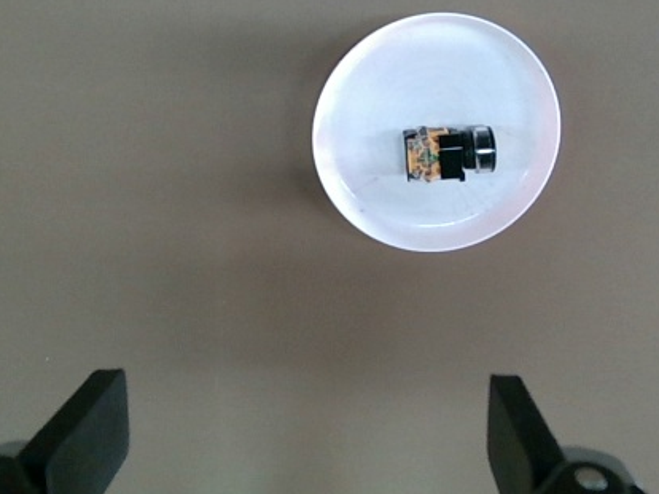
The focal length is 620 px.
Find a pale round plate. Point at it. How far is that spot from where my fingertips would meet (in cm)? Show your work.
Where the fingertips would meet: at (313, 389), depth: about 16.4 cm
Pale round plate: at (454, 70), depth: about 46.0 cm
Forward = object depth - fingertip depth = 46.0 - 16.4 = 29.6 cm
Right of the fingertips: about 8.6 cm
Down from the fingertips: about -13.0 cm
Total distance = sqrt(forward^2 + right^2 + down^2) = sqrt(29.6^2 + 8.6^2 + (-13.0)^2) = 33.5 cm
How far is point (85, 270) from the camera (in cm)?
50.8
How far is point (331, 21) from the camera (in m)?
0.449
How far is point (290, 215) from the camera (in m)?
0.497
